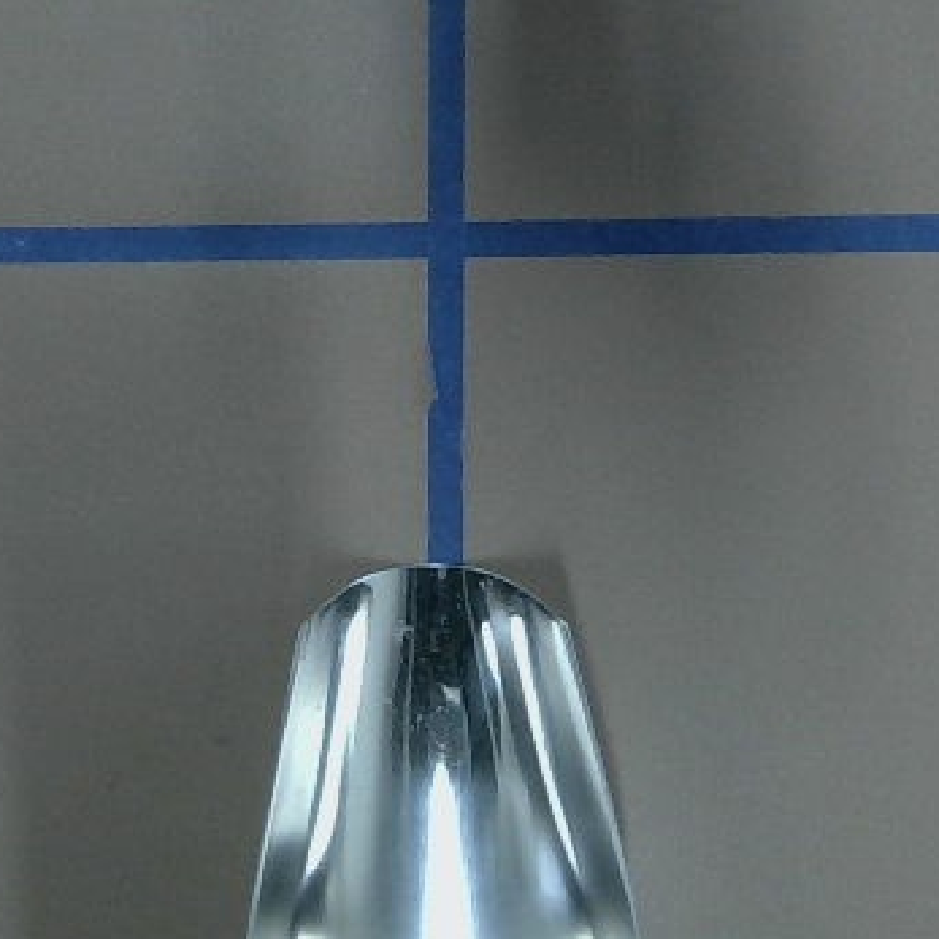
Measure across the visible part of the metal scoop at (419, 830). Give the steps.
Physical size ≈ 9.0 cm
Edge pixels: (266, 830), (615, 830)
Size in pixels = 615 - 266 = 349 px
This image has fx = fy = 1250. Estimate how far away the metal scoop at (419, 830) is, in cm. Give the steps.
Depth = focal length × physical size / size in pixels = 1250 × 9.0 / 349 = 32.2 cm
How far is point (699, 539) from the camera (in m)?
0.34
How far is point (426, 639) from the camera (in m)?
0.33
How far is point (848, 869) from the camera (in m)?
0.34
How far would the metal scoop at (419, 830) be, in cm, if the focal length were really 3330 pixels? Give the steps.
Depth = focal length × physical size / size in pixels = 3330 × 9.0 / 349 = 85.9 cm
